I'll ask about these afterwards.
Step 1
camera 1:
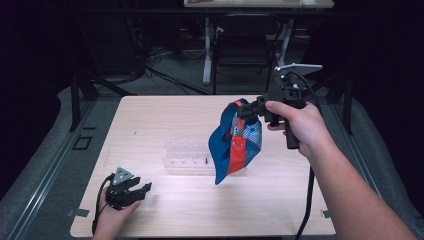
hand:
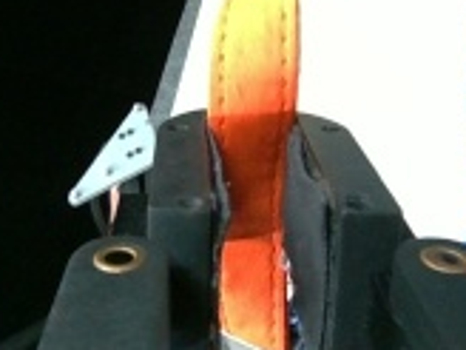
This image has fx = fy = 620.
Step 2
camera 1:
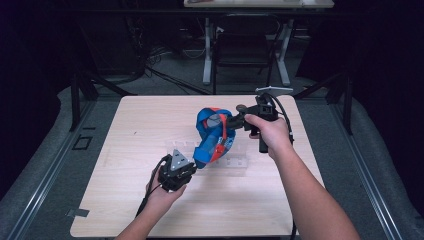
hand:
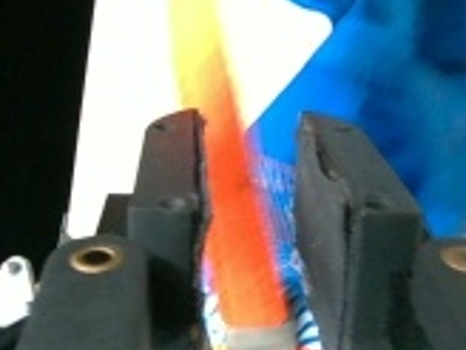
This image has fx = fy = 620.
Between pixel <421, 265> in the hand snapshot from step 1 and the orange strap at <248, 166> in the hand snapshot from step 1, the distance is 4.5 centimetres.
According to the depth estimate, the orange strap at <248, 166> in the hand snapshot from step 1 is 11.2 centimetres from the camera.
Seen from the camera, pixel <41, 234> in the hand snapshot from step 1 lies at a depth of 137.5 centimetres.
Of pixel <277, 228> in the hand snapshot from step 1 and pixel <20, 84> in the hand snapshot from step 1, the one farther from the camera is pixel <20, 84> in the hand snapshot from step 1.
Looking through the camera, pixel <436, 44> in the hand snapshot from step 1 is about 45.6 centimetres away.
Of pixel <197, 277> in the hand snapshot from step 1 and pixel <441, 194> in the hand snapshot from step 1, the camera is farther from pixel <441, 194> in the hand snapshot from step 1.
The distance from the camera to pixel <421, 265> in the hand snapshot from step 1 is 7.3 centimetres.
